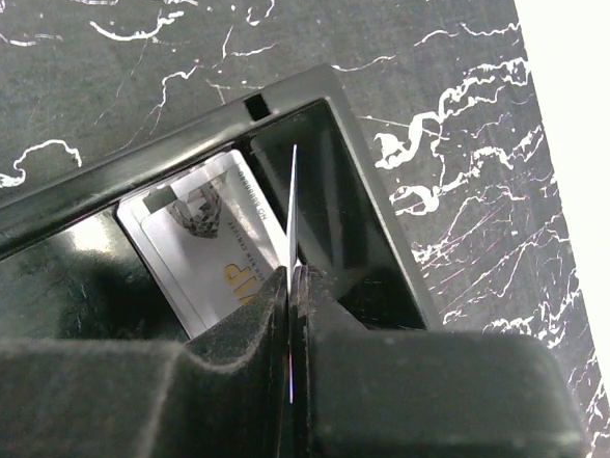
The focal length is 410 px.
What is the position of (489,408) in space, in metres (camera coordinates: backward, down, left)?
(-0.030, 0.014, -0.014)

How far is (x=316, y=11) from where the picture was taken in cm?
22.8

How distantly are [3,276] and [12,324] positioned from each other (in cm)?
1.7

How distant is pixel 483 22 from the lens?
317mm

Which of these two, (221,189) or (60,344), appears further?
(221,189)

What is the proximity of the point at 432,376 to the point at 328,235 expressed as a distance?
146mm

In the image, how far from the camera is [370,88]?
9.80 inches

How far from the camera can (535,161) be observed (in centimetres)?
35.5

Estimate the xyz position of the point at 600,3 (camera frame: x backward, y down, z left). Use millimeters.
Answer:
(-314, -179, -234)

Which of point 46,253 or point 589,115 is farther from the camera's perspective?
point 589,115

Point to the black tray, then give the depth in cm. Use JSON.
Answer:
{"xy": [377, 234], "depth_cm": 15.1}

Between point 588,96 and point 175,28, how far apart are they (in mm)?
346

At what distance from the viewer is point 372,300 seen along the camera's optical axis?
0.581 feet

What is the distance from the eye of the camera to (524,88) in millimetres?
347

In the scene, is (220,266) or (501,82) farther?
(501,82)

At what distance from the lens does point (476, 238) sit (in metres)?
0.30

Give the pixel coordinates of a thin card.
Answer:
(295, 207)

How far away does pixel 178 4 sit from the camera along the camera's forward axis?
18.6 cm

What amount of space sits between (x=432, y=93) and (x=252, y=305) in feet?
0.77
